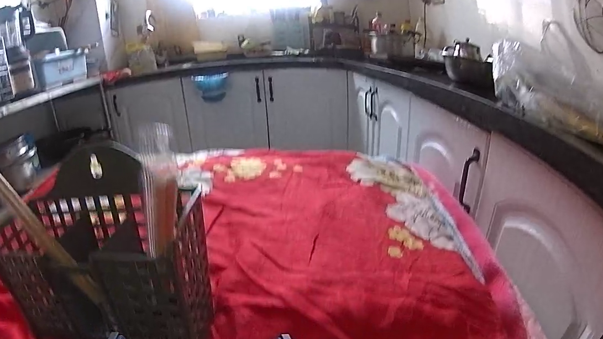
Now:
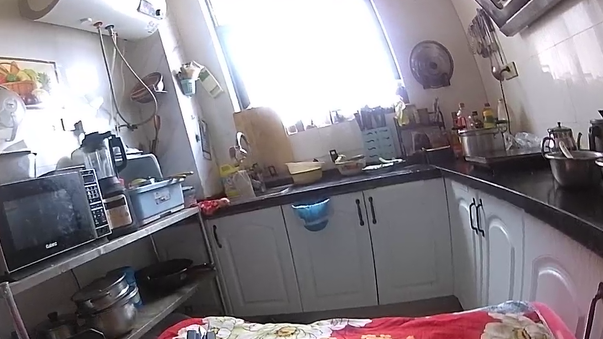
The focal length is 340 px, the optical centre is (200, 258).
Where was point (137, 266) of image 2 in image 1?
[37, 135]
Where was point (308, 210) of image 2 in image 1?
[205, 82]
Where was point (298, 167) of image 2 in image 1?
[203, 46]
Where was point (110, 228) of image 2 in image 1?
[14, 92]
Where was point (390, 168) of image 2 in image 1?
[295, 55]
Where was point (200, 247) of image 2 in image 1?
[99, 115]
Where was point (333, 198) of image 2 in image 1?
[232, 74]
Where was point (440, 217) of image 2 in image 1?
[338, 104]
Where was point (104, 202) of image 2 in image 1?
[9, 69]
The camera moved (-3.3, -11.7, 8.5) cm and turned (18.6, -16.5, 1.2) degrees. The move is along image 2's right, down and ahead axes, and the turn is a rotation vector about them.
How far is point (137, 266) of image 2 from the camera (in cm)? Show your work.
Match in image 1: (37, 135)
Lens distortion: too large to triangulate
Depth by eye ~ 189.2 cm
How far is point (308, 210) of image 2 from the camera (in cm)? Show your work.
Match in image 1: (205, 82)
Lens distortion: too large to triangulate
Depth by eye ~ 148.8 cm
